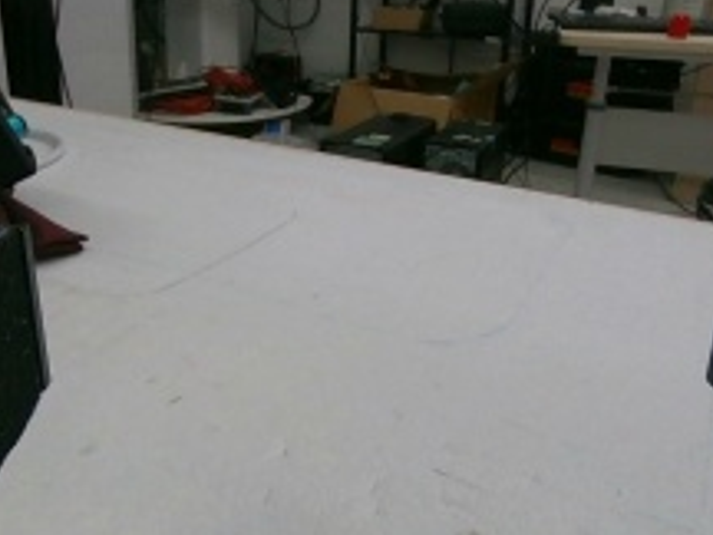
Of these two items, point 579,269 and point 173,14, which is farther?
point 173,14

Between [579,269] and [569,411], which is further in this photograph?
[579,269]

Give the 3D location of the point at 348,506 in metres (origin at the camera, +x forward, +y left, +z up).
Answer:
(0.190, 0.003, -0.062)

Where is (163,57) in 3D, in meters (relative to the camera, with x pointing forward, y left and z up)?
(2.673, 0.745, 0.808)

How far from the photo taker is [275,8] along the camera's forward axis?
3.170 metres

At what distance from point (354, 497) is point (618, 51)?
1305mm

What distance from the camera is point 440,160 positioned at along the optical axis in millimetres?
1805

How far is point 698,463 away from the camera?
21.5cm

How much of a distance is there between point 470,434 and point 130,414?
0.338ft

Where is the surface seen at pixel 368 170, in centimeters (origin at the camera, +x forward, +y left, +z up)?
(47.2, -0.7, 6.4)

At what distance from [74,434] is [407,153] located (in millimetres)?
1579

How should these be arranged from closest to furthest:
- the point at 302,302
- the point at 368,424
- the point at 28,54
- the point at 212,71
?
the point at 368,424
the point at 302,302
the point at 28,54
the point at 212,71

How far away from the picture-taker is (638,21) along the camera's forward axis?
55.98 inches

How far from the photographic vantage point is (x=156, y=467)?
198mm

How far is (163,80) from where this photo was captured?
8.744ft

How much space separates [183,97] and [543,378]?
2.557 metres

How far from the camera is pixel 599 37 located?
1330mm

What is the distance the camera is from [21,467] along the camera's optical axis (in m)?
0.194

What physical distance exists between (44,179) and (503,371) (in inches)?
12.14

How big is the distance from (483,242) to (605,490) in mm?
176

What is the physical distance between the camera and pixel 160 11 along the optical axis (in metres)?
2.604

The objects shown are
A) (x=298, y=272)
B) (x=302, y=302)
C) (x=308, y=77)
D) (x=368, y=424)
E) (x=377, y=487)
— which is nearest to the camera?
(x=377, y=487)

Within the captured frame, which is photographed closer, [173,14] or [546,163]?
[173,14]
